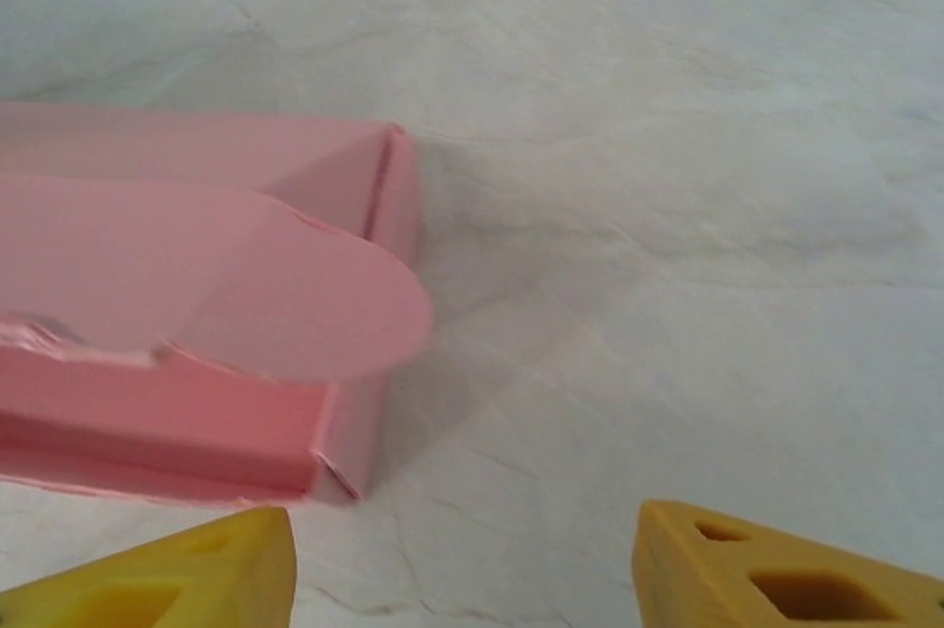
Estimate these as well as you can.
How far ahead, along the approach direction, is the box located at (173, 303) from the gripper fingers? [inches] Approx. 0.6 in
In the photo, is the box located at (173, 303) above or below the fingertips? Above
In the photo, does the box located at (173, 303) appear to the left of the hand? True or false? True
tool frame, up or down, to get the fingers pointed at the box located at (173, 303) Up
